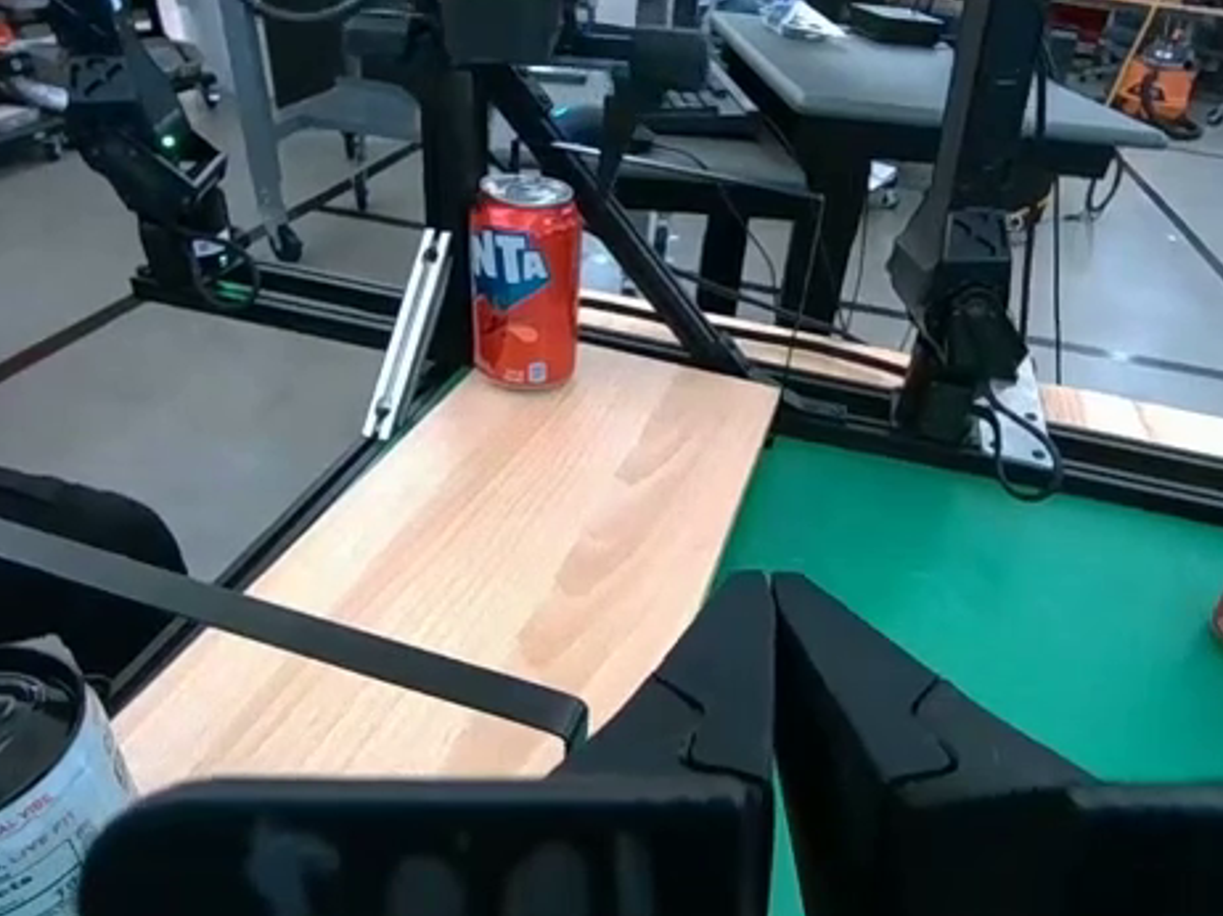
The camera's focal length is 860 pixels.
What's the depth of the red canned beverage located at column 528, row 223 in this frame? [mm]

The red canned beverage located at column 528, row 223 sits about 482 mm away.

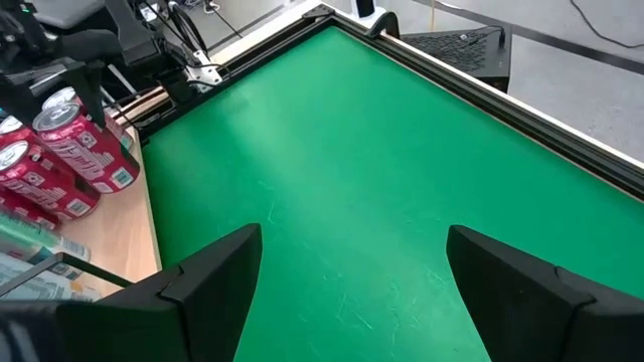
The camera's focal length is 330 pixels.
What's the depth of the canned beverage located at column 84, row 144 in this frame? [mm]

The canned beverage located at column 84, row 144 sits about 422 mm away.

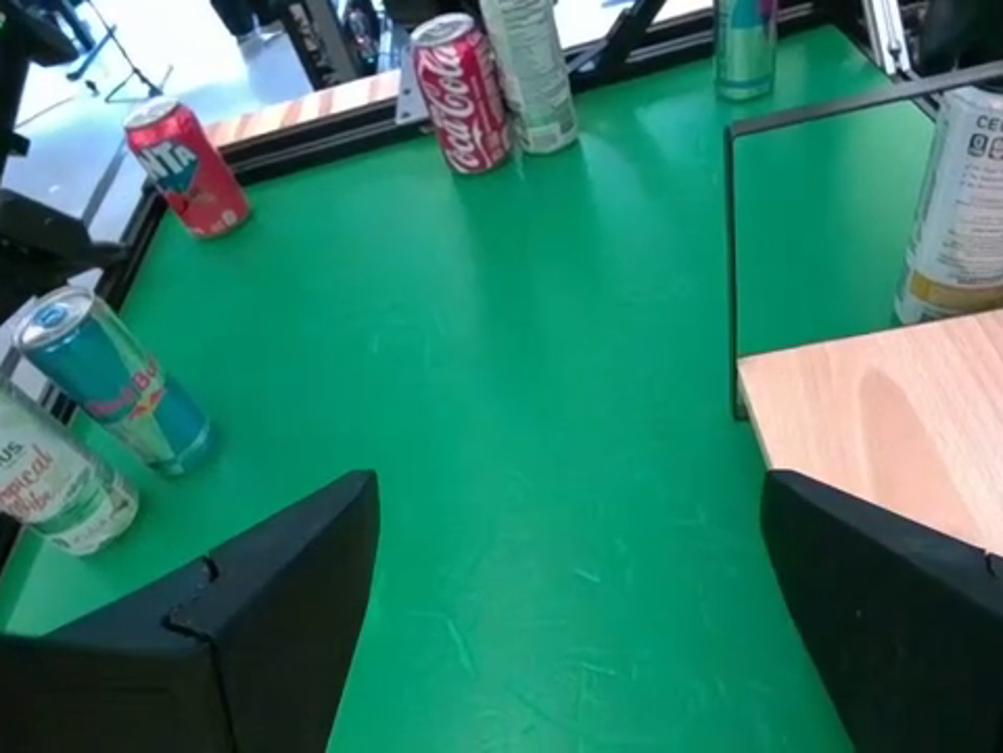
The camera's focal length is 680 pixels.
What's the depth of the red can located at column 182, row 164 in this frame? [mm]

The red can located at column 182, row 164 sits about 617 mm away.

